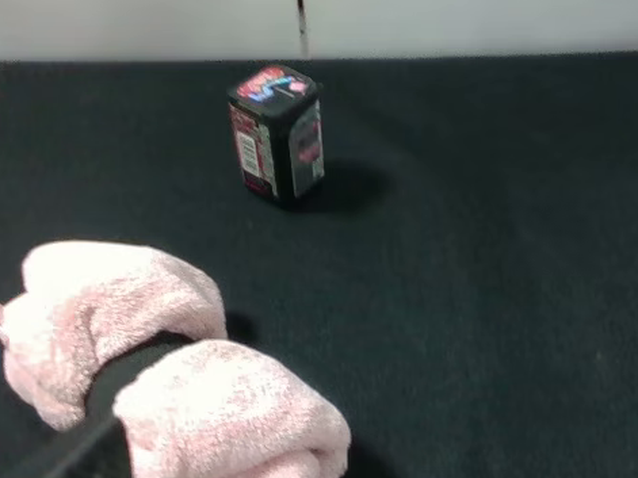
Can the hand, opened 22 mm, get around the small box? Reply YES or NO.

NO

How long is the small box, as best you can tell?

86 mm

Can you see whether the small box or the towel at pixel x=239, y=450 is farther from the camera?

the small box

